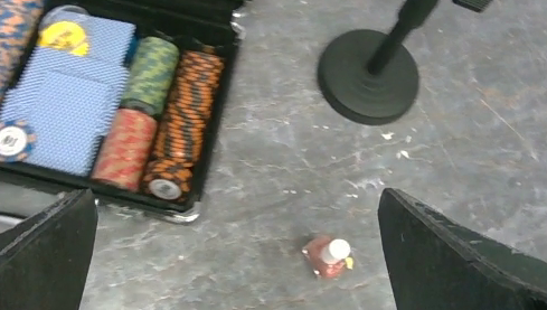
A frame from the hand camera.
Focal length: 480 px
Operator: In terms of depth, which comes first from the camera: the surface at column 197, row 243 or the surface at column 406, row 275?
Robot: surface at column 406, row 275
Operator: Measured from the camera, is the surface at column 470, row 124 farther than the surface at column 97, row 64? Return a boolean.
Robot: true
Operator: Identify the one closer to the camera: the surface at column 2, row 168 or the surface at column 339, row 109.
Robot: surface at column 2, row 168
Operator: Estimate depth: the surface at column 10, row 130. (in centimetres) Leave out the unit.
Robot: 41.3
